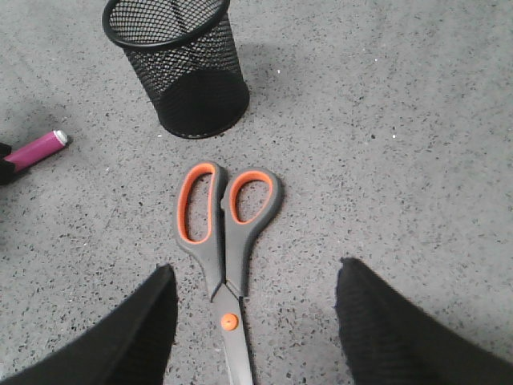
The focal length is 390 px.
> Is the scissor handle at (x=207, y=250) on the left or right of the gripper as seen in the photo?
left
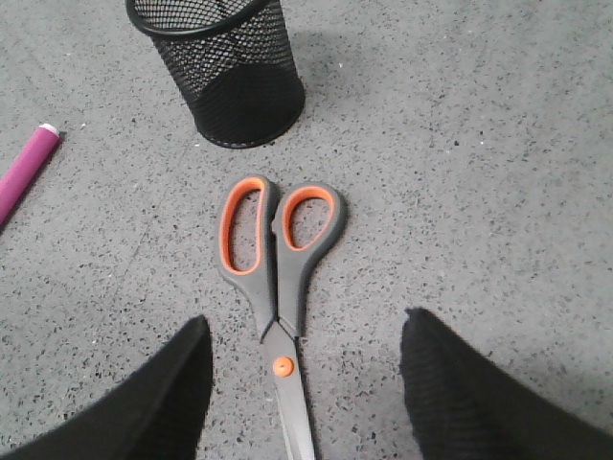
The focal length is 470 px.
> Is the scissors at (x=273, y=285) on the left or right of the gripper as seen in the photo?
left
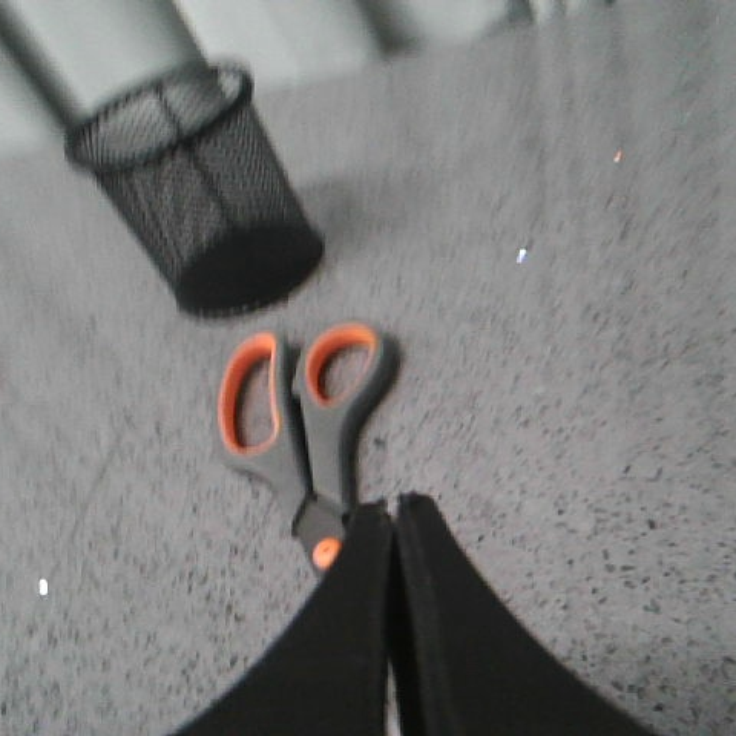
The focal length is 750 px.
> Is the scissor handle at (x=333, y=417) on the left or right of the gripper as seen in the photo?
left
